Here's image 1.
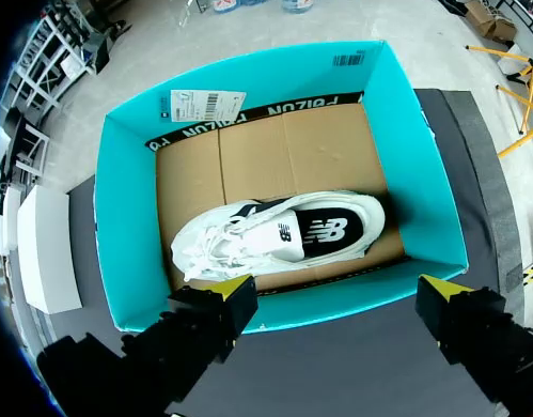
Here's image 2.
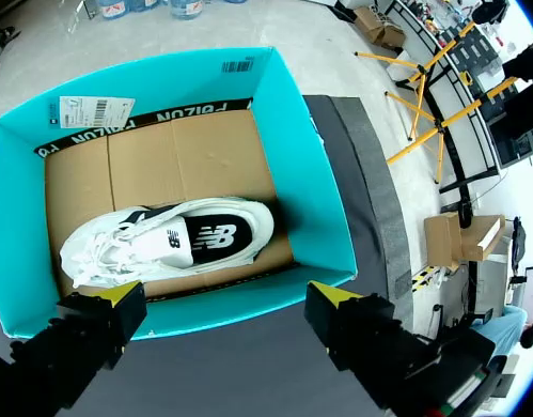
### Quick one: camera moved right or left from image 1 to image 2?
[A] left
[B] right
[B] right

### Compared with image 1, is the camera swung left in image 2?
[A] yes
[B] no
[B] no

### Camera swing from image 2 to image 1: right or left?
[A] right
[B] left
[B] left

